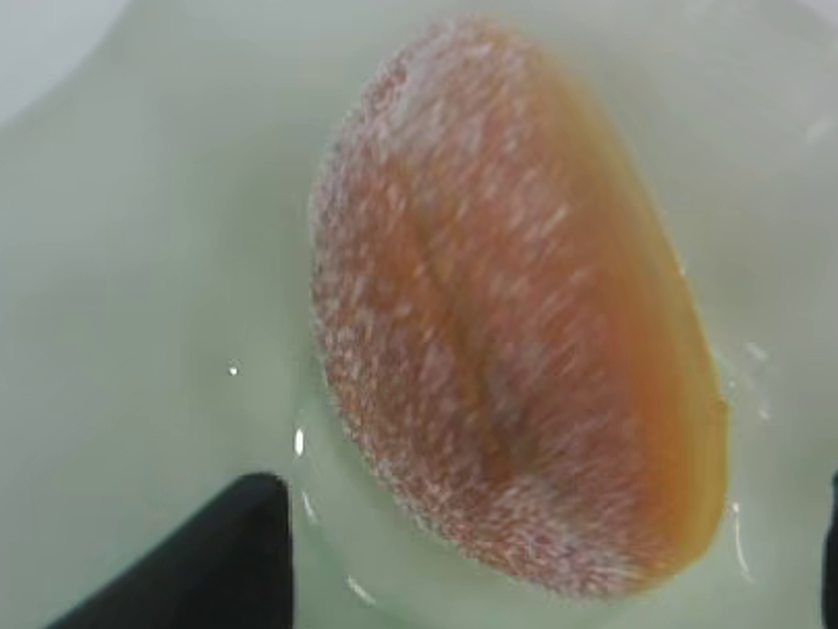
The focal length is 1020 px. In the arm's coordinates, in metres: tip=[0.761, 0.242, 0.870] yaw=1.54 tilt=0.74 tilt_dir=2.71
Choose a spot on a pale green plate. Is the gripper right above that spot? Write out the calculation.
Pale green plate: pixel (100, 341)
Where the gripper would land: (378, 565)
Offset right in the picture ≈ -0.060 m
Offset up in the picture ≈ 0.042 m
Picture right, in the arm's axes = (cos(yaw), sin(yaw)) = (cos(1.54), sin(1.54)) = (0.031, 1.000)
Picture up, in the arm's axes = (-sin(yaw), cos(yaw)) = (-1.000, 0.031)
Move = offset right × picture right + offset up × picture up = -0.060 × (0.031, 1.000) + 0.042 × (-1.000, 0.031) = (-0.044, -0.059) m
Target = tip + move = (0.761, 0.242) + (-0.044, -0.059) = (0.717, 0.183) m
Distance to move = √((-0.044)² + (-0.059)²) = 0.074 m
Lined up (within 0.02 m)? 0.074 ≥ 0.02, so no
